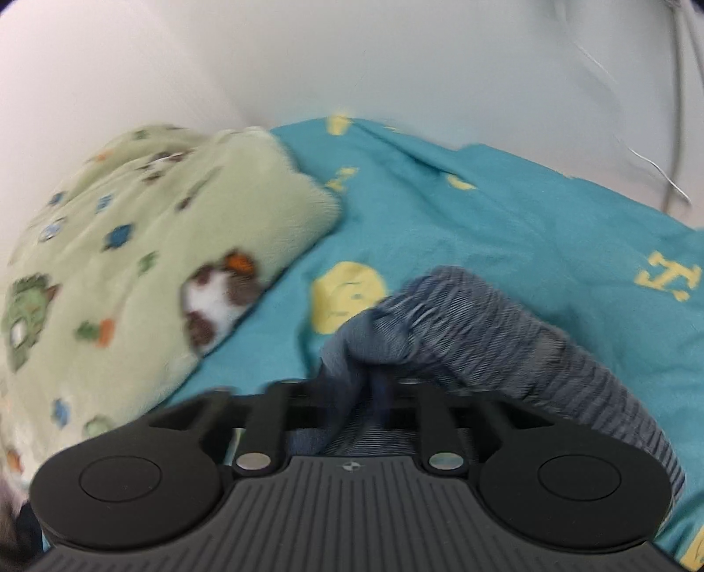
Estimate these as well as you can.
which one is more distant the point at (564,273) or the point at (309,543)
The point at (564,273)
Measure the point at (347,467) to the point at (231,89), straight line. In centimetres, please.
About 93.8 cm
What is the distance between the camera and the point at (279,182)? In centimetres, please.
About 29.6 cm
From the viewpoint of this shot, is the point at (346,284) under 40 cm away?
Yes
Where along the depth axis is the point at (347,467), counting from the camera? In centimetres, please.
About 5.6 cm
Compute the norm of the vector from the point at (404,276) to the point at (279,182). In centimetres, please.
About 15.7 cm
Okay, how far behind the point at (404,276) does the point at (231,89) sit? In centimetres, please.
About 49.9 cm
